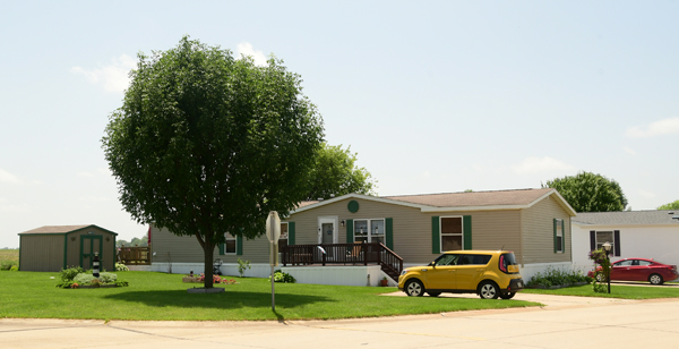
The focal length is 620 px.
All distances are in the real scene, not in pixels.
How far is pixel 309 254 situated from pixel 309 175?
794cm

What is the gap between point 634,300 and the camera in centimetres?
2100

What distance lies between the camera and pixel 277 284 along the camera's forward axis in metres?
25.6

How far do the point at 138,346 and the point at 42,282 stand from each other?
15.7 metres

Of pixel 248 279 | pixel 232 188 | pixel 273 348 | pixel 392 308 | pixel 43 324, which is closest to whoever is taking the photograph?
pixel 273 348

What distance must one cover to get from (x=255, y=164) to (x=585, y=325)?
988 centimetres

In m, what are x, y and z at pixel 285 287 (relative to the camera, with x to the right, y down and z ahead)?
(-2.08, 4.36, 24.17)

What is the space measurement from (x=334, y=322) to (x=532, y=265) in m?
14.8

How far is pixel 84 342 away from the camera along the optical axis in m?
10.9

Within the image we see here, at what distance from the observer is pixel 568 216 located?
32.3 meters

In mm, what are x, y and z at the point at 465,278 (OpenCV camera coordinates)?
(4052, 3325, 20062)

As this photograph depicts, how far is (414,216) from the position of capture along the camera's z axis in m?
28.1

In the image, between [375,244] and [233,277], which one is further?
[233,277]

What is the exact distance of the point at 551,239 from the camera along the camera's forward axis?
29156 mm

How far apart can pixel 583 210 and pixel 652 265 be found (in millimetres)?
29319

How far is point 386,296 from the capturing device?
19891 mm

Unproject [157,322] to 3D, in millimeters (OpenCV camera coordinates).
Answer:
(-4000, 3252, 13758)

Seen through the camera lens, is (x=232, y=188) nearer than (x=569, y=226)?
Yes

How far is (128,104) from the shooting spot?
18875 millimetres

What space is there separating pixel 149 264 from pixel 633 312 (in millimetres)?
27728

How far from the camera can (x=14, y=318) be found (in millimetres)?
13961

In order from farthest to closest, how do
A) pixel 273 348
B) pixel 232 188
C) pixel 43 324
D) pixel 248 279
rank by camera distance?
pixel 248 279 > pixel 232 188 > pixel 43 324 > pixel 273 348

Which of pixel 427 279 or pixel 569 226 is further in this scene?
pixel 569 226
